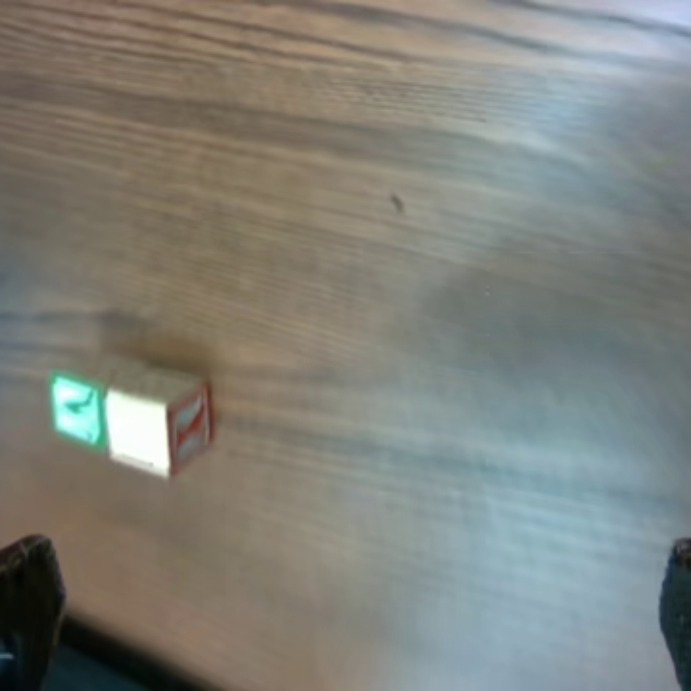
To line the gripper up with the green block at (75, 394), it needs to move 116 millimetres left.
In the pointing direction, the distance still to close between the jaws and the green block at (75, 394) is 150 millimetres.
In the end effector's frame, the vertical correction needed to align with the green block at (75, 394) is 54 millimetres down.
